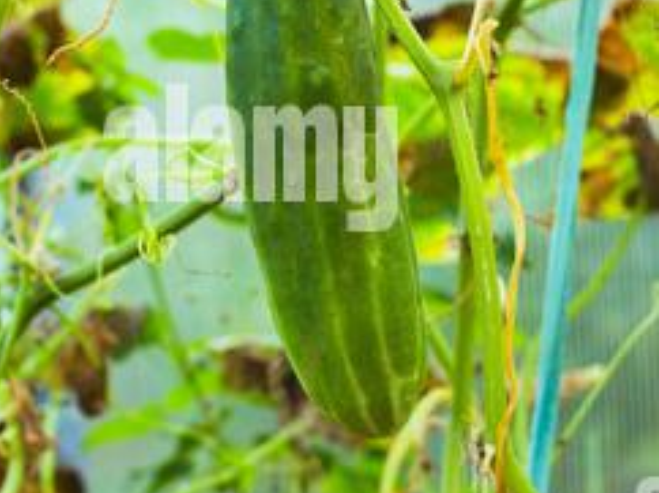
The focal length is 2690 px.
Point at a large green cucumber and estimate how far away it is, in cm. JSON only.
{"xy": [333, 74], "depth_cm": 75.4}
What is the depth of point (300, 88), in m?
0.75
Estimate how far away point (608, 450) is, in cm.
148.6
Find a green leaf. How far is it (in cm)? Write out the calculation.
Pixel: (189, 44)
Edge pixels: (148, 42), (224, 50)
Span in pixels = sqrt((224 - 148)**2 + (50 - 42)**2) = 76 px
Actual span ~ 3.8 cm
Distance from the camera = focal length * actual span / span in pixels = 2690 * 3.8 / 76 = 134.5 cm
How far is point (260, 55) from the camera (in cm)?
75.8
